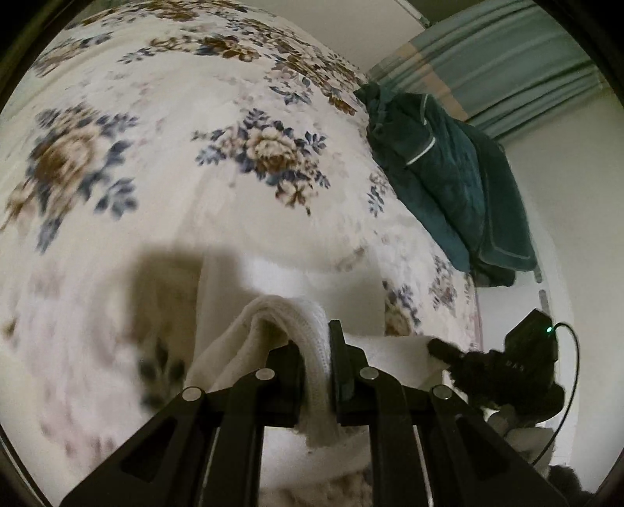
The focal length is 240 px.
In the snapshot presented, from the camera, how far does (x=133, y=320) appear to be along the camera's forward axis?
160 mm

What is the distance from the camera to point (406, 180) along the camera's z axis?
0.539m

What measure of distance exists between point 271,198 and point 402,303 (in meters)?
0.300

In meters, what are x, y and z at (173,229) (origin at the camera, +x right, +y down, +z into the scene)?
(-0.142, -0.033, 0.211)

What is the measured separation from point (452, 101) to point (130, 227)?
143.1cm

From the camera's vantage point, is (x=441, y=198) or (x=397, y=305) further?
(x=441, y=198)

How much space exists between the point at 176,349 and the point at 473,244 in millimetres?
779

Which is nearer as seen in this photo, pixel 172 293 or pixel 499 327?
pixel 172 293

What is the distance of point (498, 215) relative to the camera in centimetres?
60.9

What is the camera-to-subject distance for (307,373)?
0.280ft

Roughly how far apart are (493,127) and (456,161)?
0.873 meters

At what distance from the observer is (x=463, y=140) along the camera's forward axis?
1.912ft

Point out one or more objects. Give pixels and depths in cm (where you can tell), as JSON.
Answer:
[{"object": "white knit garment", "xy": [272, 312]}, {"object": "floral bedspread", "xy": [163, 163], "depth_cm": 22.0}, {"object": "striped curtain", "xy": [487, 58]}, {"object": "dark green jacket", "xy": [441, 172], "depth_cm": 52.7}]

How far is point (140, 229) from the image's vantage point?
0.187 meters

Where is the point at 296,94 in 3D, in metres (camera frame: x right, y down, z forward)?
(-0.039, -0.364, 0.430)

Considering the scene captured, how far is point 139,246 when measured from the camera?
18.2cm

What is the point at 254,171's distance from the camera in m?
0.312

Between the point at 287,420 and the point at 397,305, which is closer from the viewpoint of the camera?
the point at 287,420
